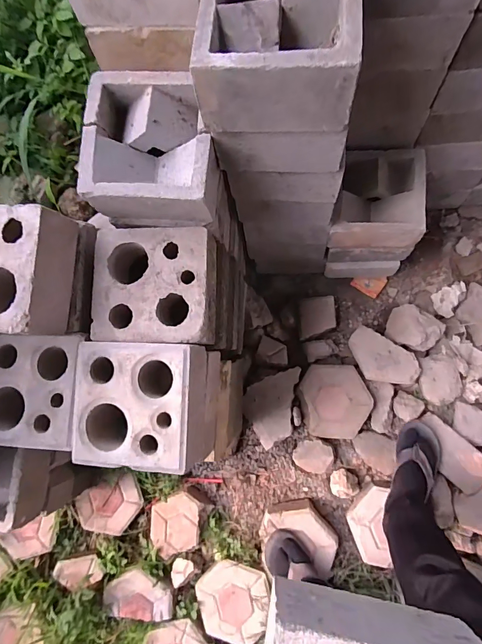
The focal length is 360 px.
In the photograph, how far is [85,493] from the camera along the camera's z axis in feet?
3.488

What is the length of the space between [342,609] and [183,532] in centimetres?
77.4

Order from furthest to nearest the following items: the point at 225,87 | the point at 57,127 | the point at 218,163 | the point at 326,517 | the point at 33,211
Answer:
the point at 57,127, the point at 326,517, the point at 218,163, the point at 33,211, the point at 225,87

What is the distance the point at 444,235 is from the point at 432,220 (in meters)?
0.057

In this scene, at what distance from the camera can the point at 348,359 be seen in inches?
41.68

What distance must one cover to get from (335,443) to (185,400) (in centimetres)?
62.9

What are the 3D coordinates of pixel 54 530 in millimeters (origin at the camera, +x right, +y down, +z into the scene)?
(-536, 598, 1035)

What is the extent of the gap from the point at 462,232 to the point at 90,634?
1551mm

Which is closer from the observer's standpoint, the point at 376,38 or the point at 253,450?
the point at 376,38

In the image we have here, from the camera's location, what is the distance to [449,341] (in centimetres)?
103.4

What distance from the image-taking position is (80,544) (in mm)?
1081

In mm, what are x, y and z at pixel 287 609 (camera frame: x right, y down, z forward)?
(44, 270, 339)

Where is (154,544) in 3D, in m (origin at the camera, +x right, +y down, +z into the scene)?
(-0.248, 0.637, 1.031)

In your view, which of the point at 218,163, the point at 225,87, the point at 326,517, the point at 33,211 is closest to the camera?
the point at 225,87

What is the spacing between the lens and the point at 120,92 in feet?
1.886

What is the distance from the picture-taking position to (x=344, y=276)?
107.9 centimetres

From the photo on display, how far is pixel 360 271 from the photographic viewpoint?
107.9 cm

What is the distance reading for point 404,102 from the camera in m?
0.707

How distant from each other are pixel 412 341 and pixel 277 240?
46.1cm

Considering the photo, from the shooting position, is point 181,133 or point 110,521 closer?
point 181,133

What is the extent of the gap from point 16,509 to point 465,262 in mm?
1328

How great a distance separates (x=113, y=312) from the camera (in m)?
0.626

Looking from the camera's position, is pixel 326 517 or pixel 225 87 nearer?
pixel 225 87
